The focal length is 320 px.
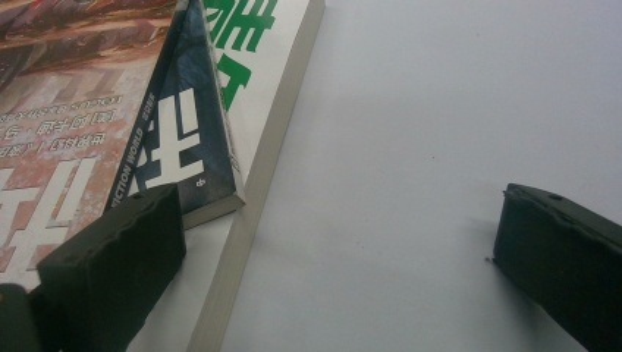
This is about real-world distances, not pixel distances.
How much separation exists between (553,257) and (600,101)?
8.4 cm

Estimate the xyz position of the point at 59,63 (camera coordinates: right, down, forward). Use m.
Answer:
(-0.108, -0.048, 0.136)

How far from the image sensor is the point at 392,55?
0.15 metres

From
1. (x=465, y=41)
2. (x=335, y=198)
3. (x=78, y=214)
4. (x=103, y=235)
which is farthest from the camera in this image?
(x=465, y=41)

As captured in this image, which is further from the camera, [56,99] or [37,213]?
[56,99]

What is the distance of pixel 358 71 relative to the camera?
0.14 metres

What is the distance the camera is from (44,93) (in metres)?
0.13

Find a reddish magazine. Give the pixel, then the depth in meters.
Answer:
[66,110], 0.118 meters

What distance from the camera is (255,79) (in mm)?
127

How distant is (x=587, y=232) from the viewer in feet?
0.20

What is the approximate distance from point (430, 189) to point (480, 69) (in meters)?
0.06

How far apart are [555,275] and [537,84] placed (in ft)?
0.29

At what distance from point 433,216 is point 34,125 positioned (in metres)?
0.15

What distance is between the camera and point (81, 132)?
10.9 centimetres

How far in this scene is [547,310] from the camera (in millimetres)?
69

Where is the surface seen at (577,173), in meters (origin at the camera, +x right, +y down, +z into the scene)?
(0.087, -0.001, 0.103)

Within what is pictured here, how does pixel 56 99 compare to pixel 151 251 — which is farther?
pixel 56 99

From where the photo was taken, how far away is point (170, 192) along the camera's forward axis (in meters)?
0.07
